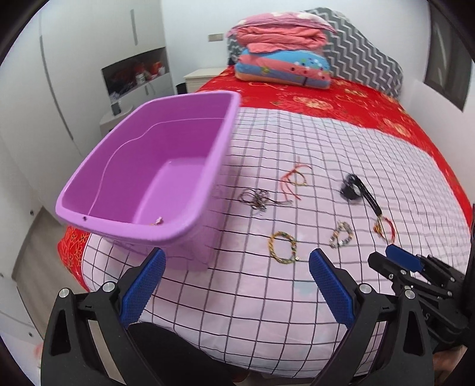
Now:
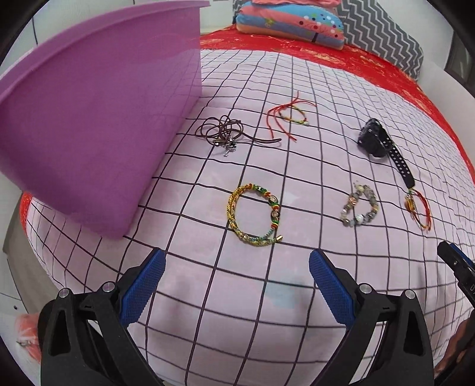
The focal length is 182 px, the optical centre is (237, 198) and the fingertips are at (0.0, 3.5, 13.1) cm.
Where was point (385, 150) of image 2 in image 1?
[359, 194]
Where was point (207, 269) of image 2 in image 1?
[263, 278]
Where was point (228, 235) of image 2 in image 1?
[271, 260]
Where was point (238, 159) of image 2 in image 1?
[269, 216]
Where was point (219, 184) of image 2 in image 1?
[262, 233]
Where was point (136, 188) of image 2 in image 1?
[209, 236]
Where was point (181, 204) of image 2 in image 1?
[242, 246]
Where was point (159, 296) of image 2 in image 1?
[239, 297]
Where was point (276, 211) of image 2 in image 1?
[294, 244]
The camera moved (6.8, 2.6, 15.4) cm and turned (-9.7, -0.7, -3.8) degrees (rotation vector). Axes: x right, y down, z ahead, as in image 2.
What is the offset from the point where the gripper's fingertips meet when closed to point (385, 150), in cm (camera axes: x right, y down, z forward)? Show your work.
Same point in image 1: (359, 194)
Lens distortion: too large to triangulate
Estimated depth ~ 20.9 cm
Right of the camera ~ 23.1 cm
Down from the camera ~ -7.6 cm
Offset = (right, down, depth) - fingertips = (23.1, -7.6, 20.9) - (0.0, 3.5, 13.1) = (23.1, -11.1, 7.8) cm
Is that point where the fingertips would close? no
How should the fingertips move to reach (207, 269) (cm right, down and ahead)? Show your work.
Same point in image 1: (263, 278)
Lens distortion: too large to triangulate
Estimated depth ~ 15.3 cm
Right of the camera ~ -2.7 cm
Down from the camera ~ 6.3 cm
Offset = (right, down, depth) - fingertips = (-2.7, 6.3, 15.3) - (0.0, 3.5, 13.1) = (-2.7, 2.8, 2.2) cm
Is that point where the fingertips would close? no
